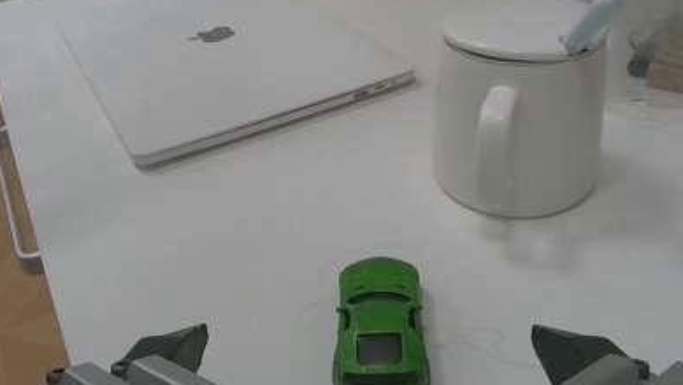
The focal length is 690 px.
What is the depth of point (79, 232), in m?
0.39
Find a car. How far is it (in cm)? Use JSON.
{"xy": [381, 324], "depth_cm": 28.3}
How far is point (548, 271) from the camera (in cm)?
33.5
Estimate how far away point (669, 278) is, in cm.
32.5
